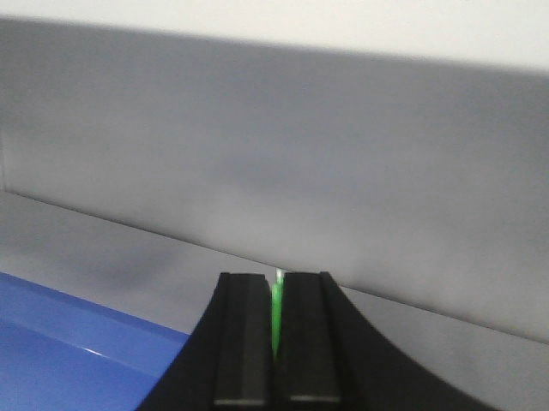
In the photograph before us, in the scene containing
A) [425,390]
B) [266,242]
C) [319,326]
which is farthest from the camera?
[266,242]

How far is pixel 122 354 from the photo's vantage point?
1.119 ft

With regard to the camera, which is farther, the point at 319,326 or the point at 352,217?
the point at 352,217

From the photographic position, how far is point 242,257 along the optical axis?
0.540 m

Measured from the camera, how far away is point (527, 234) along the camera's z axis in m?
0.411

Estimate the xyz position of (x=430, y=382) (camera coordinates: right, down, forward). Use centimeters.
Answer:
(2.5, 3.0, 6.8)

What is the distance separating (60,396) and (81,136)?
14.77 inches

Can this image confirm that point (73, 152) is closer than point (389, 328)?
No

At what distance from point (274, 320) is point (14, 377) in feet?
1.039

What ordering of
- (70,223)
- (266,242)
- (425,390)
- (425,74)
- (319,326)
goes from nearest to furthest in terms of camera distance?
(425,390) < (319,326) < (425,74) < (266,242) < (70,223)

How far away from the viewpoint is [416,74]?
0.412 m

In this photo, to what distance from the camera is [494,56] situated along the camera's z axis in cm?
38.6

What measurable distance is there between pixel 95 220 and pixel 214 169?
0.201m

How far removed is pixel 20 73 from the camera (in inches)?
23.41

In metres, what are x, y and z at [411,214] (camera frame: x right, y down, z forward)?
(0.144, 0.024, 0.448)

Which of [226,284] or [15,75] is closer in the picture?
[226,284]

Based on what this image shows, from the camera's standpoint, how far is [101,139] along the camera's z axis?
574 mm

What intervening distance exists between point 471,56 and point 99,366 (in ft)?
1.365

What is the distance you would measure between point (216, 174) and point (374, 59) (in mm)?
226

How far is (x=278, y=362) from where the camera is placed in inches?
3.09

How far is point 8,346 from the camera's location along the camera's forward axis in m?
0.346

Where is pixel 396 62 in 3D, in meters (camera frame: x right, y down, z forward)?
(0.119, -0.127, 0.416)

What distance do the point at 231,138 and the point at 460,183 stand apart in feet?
0.836
